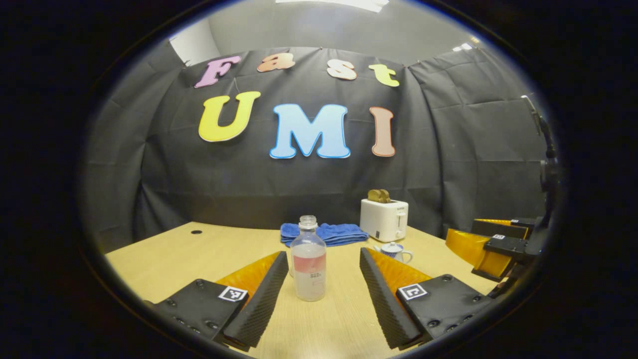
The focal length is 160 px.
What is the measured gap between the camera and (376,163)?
51.1 centimetres

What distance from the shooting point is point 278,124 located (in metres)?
0.491

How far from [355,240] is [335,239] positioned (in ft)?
0.197

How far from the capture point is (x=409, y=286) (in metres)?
0.056

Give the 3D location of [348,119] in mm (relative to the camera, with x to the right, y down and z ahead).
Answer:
(102, -245, 504)

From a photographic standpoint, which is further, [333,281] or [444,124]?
[444,124]

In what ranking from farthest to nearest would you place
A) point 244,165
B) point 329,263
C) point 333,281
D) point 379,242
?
point 244,165, point 379,242, point 329,263, point 333,281

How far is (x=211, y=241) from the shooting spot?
0.365 m

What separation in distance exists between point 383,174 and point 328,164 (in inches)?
7.62

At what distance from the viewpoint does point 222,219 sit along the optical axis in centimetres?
48.9

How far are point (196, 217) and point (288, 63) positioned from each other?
832mm

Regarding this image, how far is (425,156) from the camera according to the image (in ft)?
1.678

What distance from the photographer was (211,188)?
480 millimetres

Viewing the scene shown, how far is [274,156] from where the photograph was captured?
48.9 centimetres

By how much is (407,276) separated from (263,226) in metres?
0.510

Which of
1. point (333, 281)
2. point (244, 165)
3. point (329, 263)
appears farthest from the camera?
point (244, 165)

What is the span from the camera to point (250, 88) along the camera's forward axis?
488mm

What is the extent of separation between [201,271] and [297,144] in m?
0.484

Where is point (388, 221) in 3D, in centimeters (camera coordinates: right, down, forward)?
(19.4, 12.6, 39.9)

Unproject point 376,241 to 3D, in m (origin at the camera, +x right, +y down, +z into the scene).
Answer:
(0.165, 0.193, 0.400)

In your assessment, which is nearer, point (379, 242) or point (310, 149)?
point (379, 242)

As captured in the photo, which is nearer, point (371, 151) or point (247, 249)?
point (247, 249)

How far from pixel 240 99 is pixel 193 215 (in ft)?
1.825
